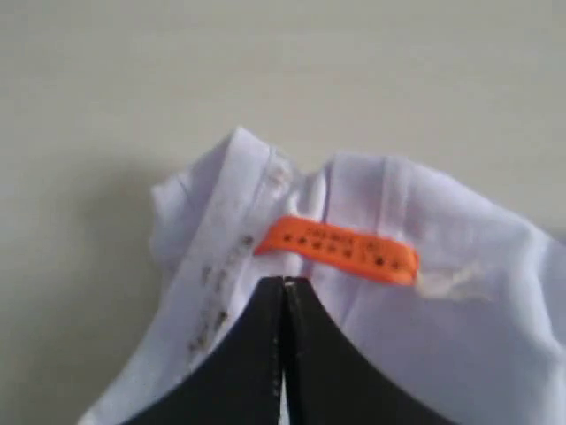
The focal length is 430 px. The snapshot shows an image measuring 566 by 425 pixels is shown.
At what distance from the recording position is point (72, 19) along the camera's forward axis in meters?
0.236

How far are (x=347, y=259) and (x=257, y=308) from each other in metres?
0.071

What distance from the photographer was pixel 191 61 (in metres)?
0.226

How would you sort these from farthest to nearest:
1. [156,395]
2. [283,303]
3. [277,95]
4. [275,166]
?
[277,95] → [275,166] → [156,395] → [283,303]

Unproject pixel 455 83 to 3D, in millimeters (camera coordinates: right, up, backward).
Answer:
(89, 55, -223)

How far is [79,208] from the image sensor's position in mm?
192

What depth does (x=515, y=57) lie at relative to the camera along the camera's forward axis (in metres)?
0.230

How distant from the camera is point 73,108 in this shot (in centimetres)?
21.3

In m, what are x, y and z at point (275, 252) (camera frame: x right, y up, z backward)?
(-0.002, -0.023, -0.168)

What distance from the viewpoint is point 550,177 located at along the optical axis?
0.202 metres

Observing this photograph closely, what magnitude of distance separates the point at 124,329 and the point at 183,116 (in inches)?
3.95

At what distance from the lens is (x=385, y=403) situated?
6.3cm

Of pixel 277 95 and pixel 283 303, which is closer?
pixel 283 303

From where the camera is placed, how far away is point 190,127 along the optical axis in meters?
0.210

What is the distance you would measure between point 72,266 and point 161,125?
75 mm

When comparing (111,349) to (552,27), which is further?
(552,27)

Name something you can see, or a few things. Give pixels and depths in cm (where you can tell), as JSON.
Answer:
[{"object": "orange neck tag", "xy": [338, 249], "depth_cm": 16.3}, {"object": "cloth", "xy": [460, 336]}]
